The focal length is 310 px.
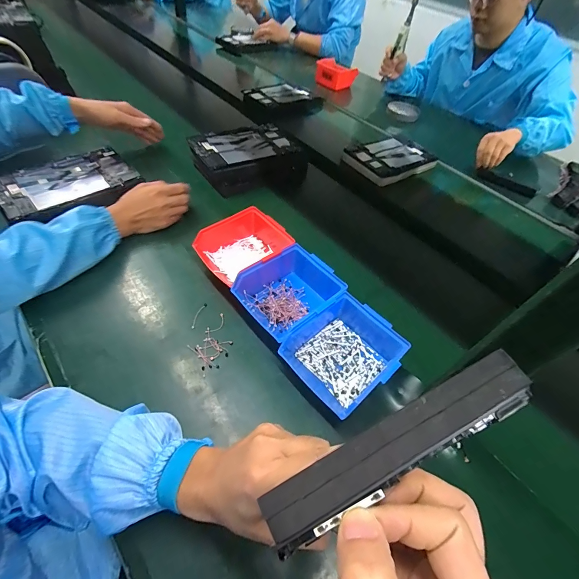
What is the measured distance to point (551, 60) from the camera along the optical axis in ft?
2.937

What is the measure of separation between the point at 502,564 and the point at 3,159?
1071 millimetres

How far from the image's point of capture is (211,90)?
116.9 centimetres

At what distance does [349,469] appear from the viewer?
6.01 inches

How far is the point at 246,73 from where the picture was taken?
1629 millimetres

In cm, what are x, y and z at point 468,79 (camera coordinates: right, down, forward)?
(61.3, -72.0, 106.7)

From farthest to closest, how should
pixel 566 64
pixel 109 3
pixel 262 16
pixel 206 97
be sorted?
pixel 109 3 → pixel 262 16 → pixel 206 97 → pixel 566 64

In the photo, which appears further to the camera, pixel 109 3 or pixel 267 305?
pixel 109 3

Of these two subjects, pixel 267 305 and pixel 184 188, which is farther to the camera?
pixel 184 188

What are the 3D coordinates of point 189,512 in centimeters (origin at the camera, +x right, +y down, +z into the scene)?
(-8.4, 18.7, 26.1)

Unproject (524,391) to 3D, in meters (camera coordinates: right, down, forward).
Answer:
(0.119, 0.052, 0.158)

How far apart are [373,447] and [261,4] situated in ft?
6.280

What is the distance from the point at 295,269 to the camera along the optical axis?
0.544 m

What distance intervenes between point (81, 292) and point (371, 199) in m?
0.742

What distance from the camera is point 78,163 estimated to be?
656mm

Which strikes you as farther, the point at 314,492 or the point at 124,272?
the point at 124,272

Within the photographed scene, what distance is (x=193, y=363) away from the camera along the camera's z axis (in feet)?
1.432

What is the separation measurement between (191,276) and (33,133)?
1.589 ft

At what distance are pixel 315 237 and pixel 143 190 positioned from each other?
341 millimetres

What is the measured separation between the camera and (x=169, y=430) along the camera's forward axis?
1.013 feet

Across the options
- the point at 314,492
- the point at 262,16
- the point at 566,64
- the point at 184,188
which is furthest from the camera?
the point at 262,16

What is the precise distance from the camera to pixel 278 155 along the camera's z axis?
0.729 meters

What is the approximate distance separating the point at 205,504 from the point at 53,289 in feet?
1.333
